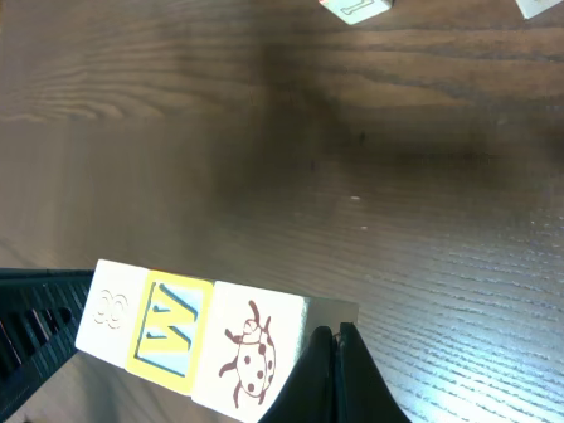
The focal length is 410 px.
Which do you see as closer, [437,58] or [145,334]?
[145,334]

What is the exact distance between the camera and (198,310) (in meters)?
0.11

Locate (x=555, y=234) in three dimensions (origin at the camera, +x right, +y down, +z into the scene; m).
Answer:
(0.114, 0.010, 0.158)

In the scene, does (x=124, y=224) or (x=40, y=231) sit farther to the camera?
(x=40, y=231)

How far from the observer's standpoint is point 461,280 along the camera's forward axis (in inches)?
7.24

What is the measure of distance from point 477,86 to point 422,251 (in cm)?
8.4

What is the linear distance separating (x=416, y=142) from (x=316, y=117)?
0.231 ft

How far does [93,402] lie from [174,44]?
14.11 inches

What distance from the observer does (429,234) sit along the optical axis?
0.643ft

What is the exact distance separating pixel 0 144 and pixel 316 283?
68.4 centimetres

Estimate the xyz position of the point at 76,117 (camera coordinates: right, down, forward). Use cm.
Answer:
(-24.0, -11.1, 50.6)

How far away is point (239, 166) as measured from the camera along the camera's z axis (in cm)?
29.8

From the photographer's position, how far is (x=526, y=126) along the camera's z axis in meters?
0.17

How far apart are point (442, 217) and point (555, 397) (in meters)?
0.09

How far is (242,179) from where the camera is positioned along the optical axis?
0.29 metres

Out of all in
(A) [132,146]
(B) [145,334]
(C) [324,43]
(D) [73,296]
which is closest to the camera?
(B) [145,334]

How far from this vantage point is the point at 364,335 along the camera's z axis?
0.716 ft

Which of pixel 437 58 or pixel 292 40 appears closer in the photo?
pixel 437 58

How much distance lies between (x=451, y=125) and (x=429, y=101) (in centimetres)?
1.8

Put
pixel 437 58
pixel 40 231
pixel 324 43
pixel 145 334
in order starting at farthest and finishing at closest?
1. pixel 40 231
2. pixel 324 43
3. pixel 437 58
4. pixel 145 334

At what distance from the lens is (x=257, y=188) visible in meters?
0.28

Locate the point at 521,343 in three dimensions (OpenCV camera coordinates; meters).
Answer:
(0.103, 0.056, 0.164)

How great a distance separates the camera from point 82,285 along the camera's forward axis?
0.16 metres
